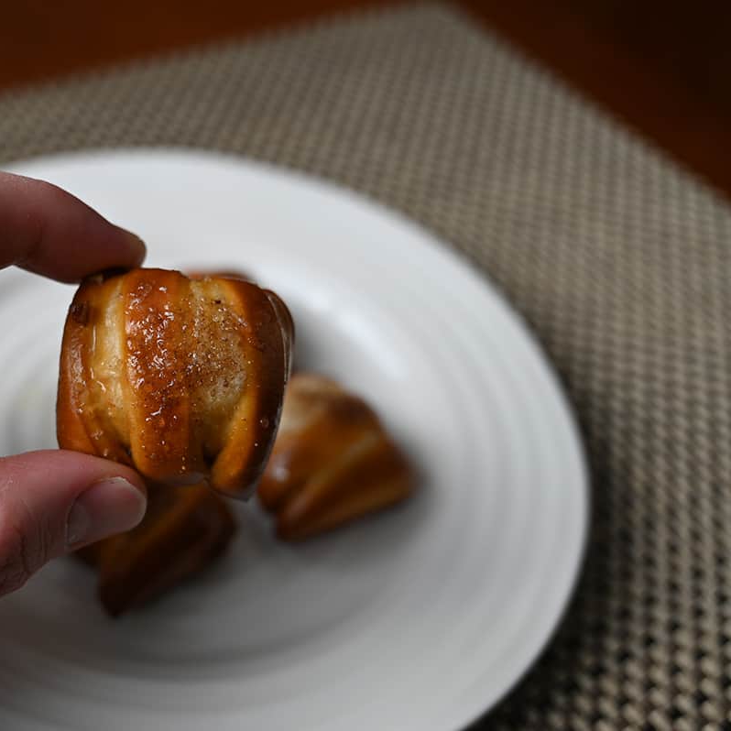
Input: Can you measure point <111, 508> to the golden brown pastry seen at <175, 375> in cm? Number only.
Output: 2.4
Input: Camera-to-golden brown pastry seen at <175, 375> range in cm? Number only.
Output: 23.0
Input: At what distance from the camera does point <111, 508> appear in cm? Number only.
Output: 23.3
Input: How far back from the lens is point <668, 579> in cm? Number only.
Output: 29.7
